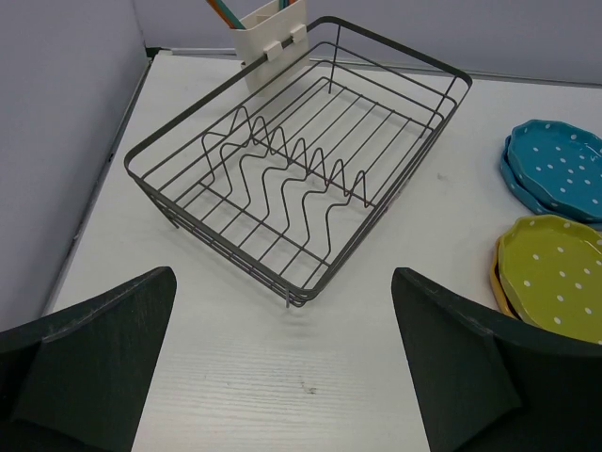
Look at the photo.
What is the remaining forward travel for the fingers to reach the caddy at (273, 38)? 0.43 meters
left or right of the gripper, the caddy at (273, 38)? left
